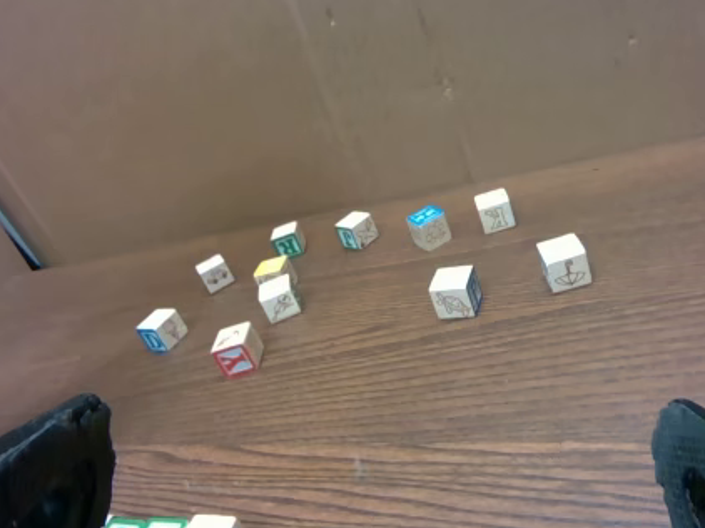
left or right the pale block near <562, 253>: Right.
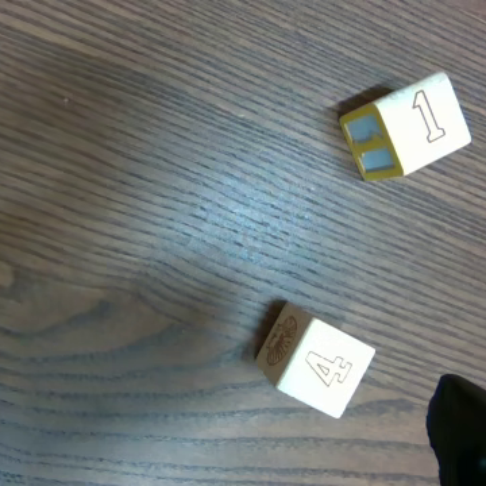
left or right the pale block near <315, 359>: Right.
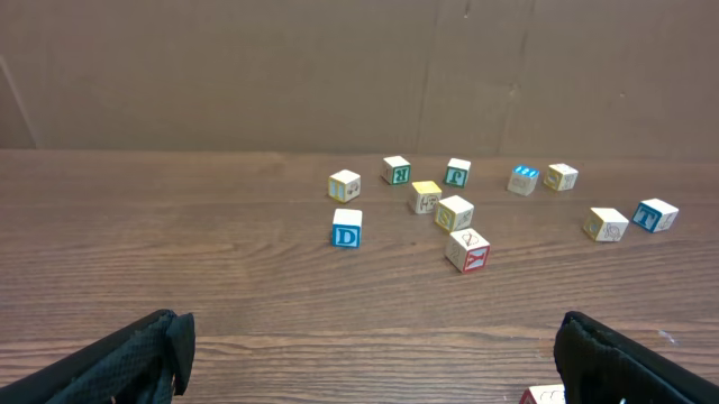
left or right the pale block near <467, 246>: Right.
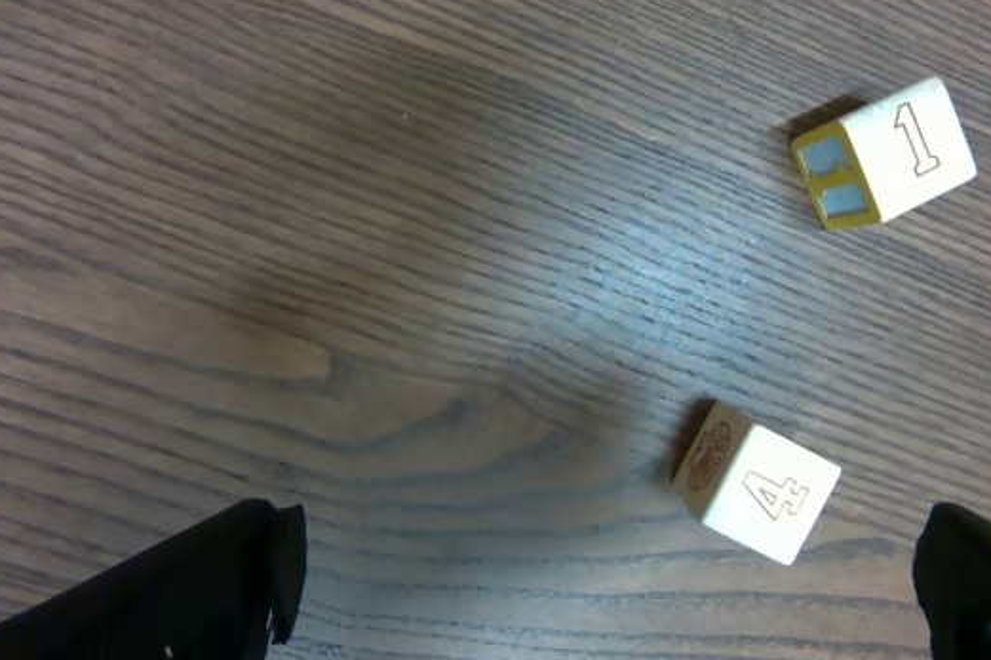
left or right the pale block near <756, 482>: Right.
